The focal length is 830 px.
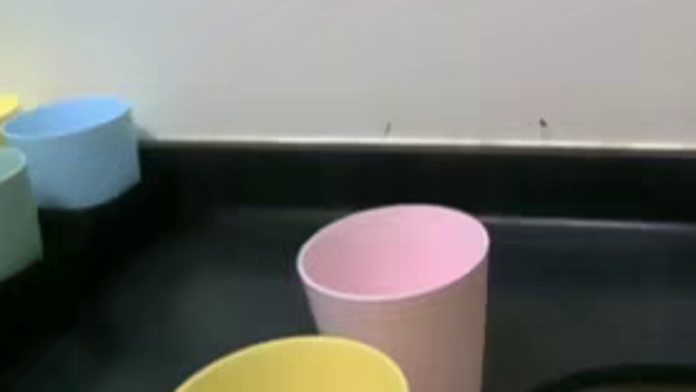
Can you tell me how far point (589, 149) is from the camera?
0.47 meters

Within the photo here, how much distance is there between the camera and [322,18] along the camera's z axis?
0.51m

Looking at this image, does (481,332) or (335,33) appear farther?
(335,33)

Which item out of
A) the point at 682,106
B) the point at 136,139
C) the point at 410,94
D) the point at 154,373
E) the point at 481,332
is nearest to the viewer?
the point at 481,332

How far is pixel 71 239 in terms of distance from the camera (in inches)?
19.51

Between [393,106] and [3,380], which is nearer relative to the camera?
[3,380]

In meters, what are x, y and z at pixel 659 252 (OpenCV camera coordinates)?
(0.175, 0.032, 0.443)

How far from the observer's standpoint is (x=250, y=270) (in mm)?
501

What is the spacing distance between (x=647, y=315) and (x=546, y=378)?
6.9 cm

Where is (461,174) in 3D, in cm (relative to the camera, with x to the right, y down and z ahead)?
(7.0, -1.3, 50.3)

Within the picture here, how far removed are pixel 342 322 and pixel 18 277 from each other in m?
0.23

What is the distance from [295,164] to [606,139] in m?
0.20

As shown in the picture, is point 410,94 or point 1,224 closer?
point 1,224

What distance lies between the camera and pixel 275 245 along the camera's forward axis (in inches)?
20.55

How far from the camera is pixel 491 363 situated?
0.38 meters

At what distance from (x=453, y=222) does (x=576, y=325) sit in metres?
0.10

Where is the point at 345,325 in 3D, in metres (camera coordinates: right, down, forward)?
(0.000, 0.048, 0.310)

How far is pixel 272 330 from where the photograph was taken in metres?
0.44

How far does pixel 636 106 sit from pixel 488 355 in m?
0.18

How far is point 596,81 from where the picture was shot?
46.5 cm

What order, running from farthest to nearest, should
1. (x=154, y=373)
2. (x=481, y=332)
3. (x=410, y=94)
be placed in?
(x=410, y=94) → (x=154, y=373) → (x=481, y=332)

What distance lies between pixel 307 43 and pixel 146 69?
119 mm

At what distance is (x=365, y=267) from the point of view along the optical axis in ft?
1.16
